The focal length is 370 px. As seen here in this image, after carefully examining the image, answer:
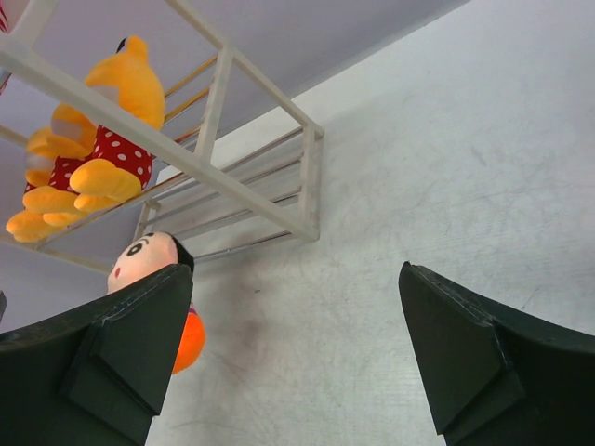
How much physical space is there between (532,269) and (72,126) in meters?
0.538

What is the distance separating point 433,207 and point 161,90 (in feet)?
1.142

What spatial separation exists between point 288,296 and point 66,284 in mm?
485

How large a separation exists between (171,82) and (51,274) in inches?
16.73

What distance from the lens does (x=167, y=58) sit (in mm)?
637

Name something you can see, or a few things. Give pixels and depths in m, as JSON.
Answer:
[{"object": "shelf", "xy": [307, 177], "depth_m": 0.495}, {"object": "yellow-orange toy", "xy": [103, 139], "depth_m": 0.391}, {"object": "held toy", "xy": [144, 261], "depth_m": 0.428}]

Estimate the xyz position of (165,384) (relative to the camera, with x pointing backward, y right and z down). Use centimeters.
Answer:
(-12.7, -4.6, 5.7)

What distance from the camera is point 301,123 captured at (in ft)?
1.742

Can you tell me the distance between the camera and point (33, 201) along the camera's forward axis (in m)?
0.435

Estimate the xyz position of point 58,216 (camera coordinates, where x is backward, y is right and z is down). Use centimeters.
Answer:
(-49.1, -32.2, -0.8)

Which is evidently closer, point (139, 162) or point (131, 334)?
point (131, 334)

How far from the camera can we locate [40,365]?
0.066m

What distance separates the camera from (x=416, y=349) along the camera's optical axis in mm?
131

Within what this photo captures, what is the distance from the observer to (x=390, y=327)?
36.7 centimetres

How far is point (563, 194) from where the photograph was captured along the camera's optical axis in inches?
12.46

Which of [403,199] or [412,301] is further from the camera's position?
[403,199]

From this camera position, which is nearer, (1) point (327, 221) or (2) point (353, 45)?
(1) point (327, 221)

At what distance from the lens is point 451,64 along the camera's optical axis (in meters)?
0.456
